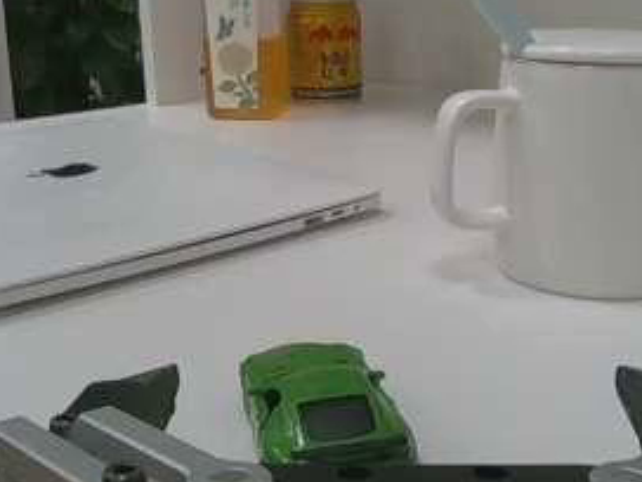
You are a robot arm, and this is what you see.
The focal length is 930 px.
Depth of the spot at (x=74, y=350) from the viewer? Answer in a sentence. Its depth is about 32.6 cm.
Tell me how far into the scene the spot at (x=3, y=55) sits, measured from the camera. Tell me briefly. Roughly 209.6 cm.
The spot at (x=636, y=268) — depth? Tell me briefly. Estimated at 34.6 cm.
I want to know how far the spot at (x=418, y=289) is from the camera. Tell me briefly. Maybe 36.9 cm.
